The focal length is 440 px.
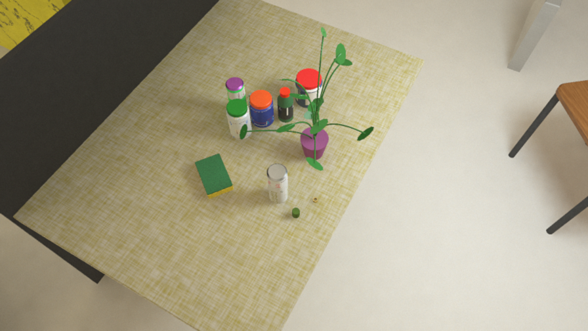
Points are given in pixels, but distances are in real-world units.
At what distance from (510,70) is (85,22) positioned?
2.031 metres

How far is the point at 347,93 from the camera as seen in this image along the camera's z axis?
141.8 cm

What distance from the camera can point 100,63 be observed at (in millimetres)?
1251

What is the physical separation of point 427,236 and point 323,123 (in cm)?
102.4

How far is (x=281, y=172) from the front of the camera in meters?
1.112

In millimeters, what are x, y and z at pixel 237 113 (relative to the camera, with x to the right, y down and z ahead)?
(-158, -146, 1224)

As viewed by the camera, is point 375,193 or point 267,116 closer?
point 267,116

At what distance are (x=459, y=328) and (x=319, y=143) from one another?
0.946 metres

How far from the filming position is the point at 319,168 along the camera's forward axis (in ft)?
3.617

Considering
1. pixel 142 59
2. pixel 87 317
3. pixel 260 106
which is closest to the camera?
pixel 260 106

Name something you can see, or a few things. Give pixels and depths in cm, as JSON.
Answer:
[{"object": "bottle", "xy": [285, 106], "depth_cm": 129.0}, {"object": "sponge", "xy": [214, 176], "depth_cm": 122.7}, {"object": "can", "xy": [277, 182], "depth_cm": 111.0}, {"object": "jar", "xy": [309, 84], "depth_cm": 130.6}]

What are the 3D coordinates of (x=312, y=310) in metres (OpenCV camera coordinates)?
(0.071, 0.552, 1.664)

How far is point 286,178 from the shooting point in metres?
1.123

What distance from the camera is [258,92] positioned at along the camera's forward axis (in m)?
1.286

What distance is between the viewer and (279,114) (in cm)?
133.6

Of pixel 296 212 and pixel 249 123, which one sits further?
pixel 249 123

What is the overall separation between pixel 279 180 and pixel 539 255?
1.266 metres

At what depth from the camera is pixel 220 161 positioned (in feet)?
4.111
